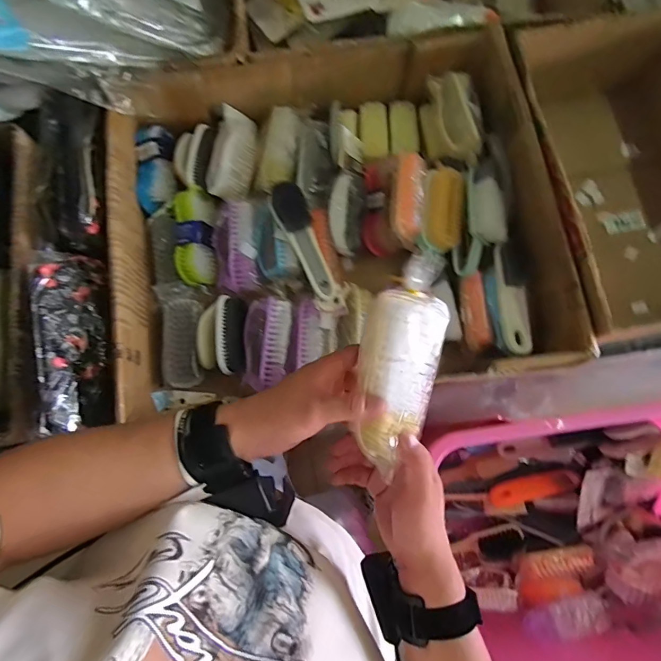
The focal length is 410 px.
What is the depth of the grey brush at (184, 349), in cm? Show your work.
Edge pixels: (182, 298), (182, 389)
Real span parallel to the image plane ≈ 13.3 cm
Span in pixels = 389 - 298 = 91 px
Distance from the camera = focal length × real span / span in pixels = 410 × 13.3 / 91 = 59.9 cm
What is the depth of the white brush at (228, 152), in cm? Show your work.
Edge pixels: (242, 112), (223, 200)
Real span parallel to the image plane ≈ 14.1 cm
Span in pixels = √((242 - 223)² + (200 - 112)²) = 90 px
Distance from the camera = focal length × real span / span in pixels = 410 × 14.1 / 90 = 64.2 cm
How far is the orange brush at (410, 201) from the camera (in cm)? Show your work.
Edge pixels: (413, 153), (403, 247)
Real span parallel to the image plane ≈ 13.3 cm
Span in pixels = √((413 - 403)² + (247 - 153)²) = 95 px
Distance from the camera = focal length × real span / span in pixels = 410 × 13.3 / 95 = 57.4 cm
